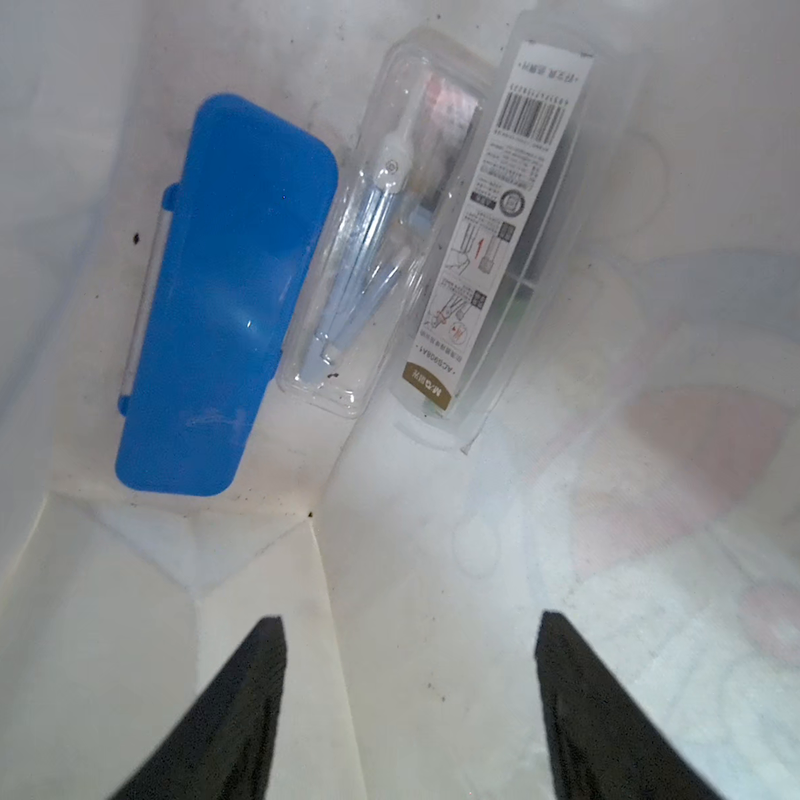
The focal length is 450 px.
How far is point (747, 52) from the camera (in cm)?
12.8
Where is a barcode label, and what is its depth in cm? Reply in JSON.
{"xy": [528, 115], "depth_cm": 16.0}
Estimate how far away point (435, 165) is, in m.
0.19
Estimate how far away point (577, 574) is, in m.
0.17
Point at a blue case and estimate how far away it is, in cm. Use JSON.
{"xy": [253, 195], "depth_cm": 18.5}
